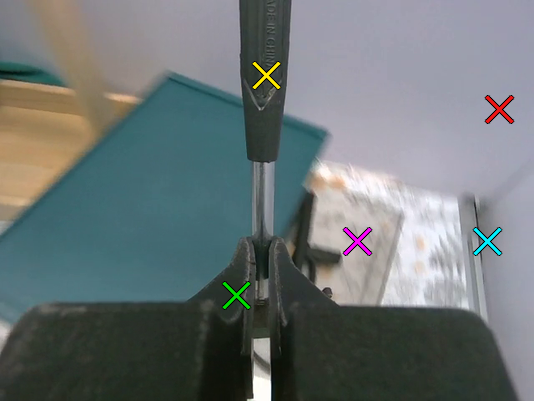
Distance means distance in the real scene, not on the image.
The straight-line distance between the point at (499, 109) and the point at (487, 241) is 22cm.
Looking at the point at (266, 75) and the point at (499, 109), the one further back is the point at (499, 109).
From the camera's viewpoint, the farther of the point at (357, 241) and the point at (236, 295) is the point at (357, 241).
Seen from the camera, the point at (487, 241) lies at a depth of 54cm.
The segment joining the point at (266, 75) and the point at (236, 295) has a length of 6cm.
